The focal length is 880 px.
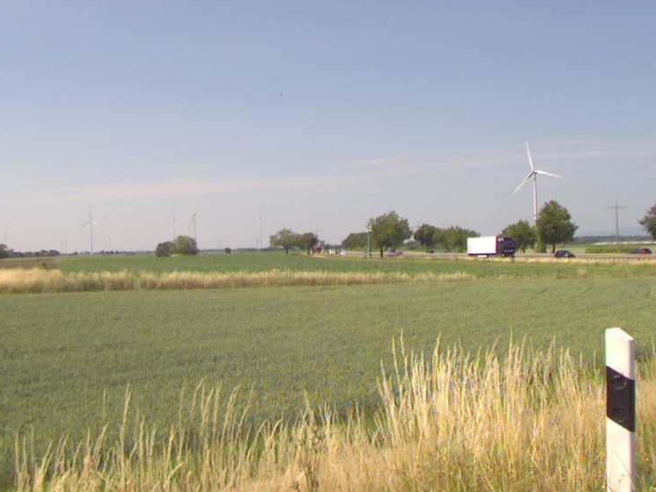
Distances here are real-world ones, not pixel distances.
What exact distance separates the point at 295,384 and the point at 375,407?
2.14 metres

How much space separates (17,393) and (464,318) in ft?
68.8

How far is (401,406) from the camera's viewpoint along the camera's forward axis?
19.7 m

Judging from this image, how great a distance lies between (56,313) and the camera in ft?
126

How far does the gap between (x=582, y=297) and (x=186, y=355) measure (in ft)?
90.1

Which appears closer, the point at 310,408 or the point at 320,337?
the point at 310,408

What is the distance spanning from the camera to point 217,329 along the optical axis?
108 feet

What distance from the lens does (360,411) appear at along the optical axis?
739 inches

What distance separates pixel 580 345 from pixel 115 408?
47.7 ft

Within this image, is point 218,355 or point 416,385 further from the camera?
point 218,355

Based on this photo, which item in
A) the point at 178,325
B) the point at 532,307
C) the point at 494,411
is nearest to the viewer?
the point at 494,411

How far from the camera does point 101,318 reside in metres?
36.6

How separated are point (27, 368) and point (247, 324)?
487 inches

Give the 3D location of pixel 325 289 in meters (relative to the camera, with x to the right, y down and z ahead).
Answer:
(-0.24, 2.59, 54.61)

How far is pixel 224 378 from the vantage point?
831 inches

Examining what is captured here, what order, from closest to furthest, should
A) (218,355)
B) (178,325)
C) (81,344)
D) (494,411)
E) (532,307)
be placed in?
(494,411) → (218,355) → (81,344) → (178,325) → (532,307)

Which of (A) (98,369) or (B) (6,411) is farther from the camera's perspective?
(A) (98,369)

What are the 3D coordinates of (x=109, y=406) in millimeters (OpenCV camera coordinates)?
(-4454, 3147, 17600)

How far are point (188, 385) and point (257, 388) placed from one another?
160 centimetres

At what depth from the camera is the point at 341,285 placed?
5805 centimetres

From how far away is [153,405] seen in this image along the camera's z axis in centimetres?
1755

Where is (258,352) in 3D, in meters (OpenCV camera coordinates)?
(-2.08, 3.03, 26.24)

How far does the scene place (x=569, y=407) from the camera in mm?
21289
